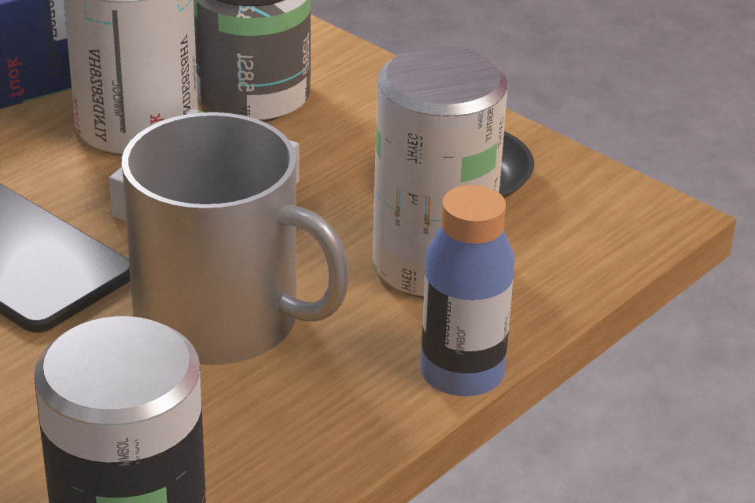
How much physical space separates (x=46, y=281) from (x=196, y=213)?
134 millimetres

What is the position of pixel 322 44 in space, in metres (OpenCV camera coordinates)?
(-0.036, -0.136, 1.160)

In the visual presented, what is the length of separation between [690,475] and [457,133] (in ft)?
3.74

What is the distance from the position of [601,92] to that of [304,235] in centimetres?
165.3

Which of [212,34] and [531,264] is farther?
[212,34]

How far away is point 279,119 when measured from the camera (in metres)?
1.08

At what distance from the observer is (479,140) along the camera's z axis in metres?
0.89

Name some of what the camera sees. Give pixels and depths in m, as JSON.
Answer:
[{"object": "can", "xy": [430, 150], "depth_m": 0.883}, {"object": "bottle", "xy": [467, 295], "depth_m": 0.842}]

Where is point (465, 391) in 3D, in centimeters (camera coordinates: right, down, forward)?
(4.4, 7.0, 87.8)

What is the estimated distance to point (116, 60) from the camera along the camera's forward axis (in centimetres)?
100.3

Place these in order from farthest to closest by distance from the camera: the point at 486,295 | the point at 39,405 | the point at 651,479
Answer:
1. the point at 651,479
2. the point at 486,295
3. the point at 39,405

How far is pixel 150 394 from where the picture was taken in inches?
27.21

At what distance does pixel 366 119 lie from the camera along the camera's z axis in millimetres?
1087

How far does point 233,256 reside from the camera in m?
0.86

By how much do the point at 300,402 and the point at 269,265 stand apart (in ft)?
0.23

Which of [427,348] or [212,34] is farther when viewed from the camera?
[212,34]

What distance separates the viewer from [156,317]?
88.8cm

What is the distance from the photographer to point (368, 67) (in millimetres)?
1138
